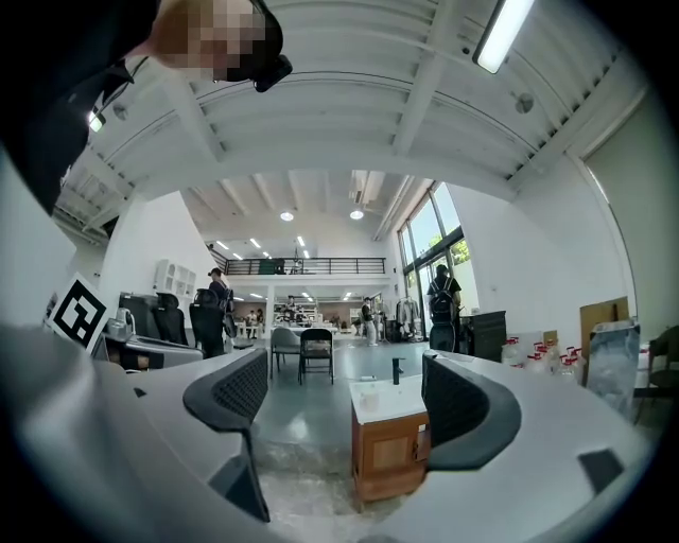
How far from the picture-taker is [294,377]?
212.3cm

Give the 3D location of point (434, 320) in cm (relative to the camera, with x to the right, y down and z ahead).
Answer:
(118.7, 59.9, 178.9)

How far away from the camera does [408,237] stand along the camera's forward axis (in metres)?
5.56

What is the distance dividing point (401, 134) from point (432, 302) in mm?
1913

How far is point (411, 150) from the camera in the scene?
4.346ft

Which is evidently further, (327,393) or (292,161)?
(327,393)

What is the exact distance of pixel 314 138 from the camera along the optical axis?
1271 millimetres

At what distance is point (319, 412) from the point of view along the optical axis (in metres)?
1.24

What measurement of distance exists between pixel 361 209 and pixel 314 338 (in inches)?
223.22

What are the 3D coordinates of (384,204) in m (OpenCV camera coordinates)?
(1.791, -2.750, 5.957)

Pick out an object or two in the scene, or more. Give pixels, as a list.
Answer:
- cabinet (389, 440)

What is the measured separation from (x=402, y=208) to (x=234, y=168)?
5.30m

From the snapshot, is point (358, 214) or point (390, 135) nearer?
point (390, 135)

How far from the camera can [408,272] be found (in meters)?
5.62

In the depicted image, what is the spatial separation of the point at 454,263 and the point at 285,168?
3999 mm

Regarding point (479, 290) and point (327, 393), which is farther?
point (479, 290)

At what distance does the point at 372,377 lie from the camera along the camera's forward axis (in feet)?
6.75

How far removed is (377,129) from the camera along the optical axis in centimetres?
121.2
